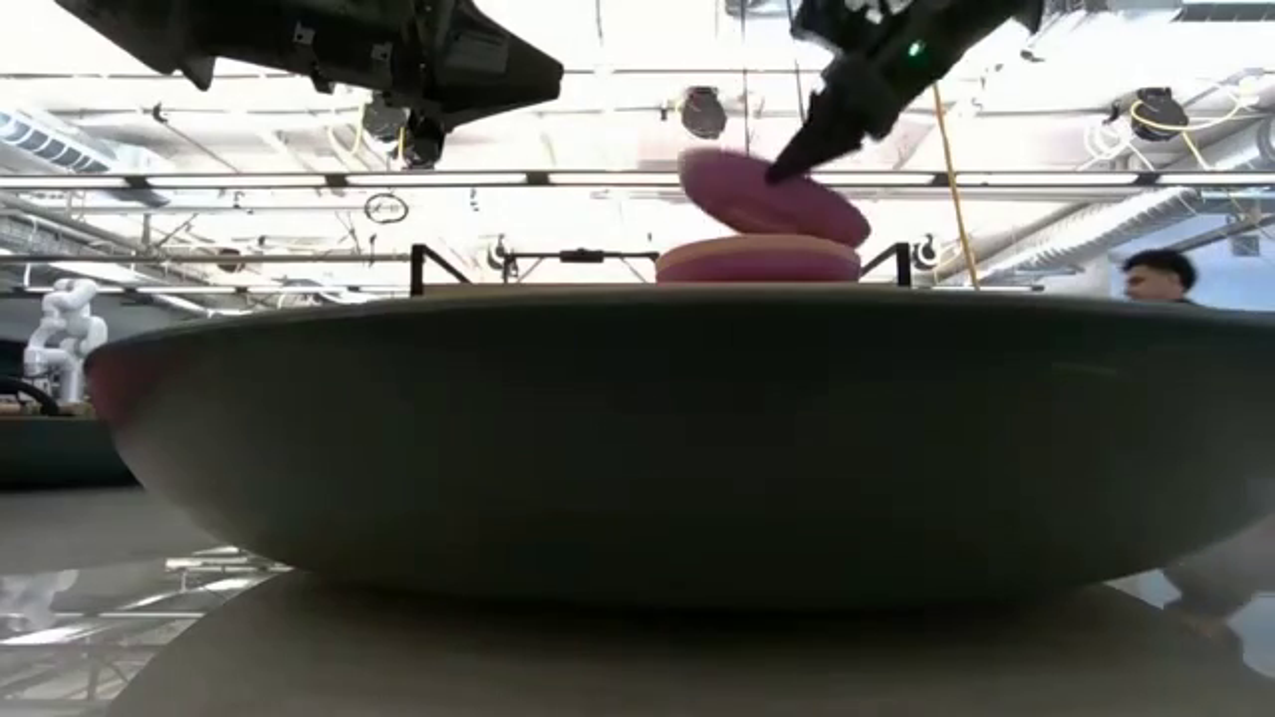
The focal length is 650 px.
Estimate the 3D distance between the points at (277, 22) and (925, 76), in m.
0.422
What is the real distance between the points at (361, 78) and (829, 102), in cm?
31.8
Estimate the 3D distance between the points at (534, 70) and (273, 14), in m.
0.142
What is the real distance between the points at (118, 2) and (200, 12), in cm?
4.6
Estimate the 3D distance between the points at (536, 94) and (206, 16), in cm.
18.1
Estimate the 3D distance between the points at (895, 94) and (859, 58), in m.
0.032
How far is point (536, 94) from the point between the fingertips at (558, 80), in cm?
1.7
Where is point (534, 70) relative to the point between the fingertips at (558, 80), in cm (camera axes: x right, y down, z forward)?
-1.2, 0.3, -2.0
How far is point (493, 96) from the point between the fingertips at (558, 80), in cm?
4.3
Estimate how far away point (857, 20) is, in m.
0.458
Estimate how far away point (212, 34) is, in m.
0.360
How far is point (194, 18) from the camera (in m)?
0.354
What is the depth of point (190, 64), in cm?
36.2
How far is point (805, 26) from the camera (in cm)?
47.5
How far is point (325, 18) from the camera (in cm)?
35.7
